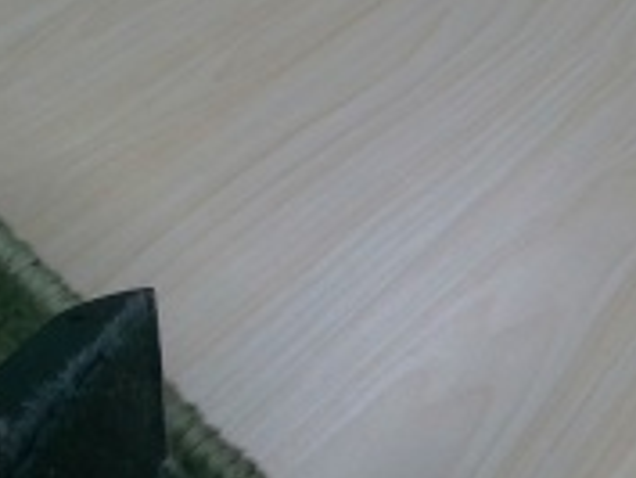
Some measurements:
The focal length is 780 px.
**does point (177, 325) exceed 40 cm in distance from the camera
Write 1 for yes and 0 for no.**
0

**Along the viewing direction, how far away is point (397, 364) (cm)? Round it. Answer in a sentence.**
From where the picture was taken, point (397, 364) is about 26 cm away.

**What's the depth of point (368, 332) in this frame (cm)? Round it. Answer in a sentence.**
Relative to the camera, point (368, 332) sits at a depth of 27 cm.

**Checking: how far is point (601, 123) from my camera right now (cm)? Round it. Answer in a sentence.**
The camera sees point (601, 123) at a depth of 33 cm.

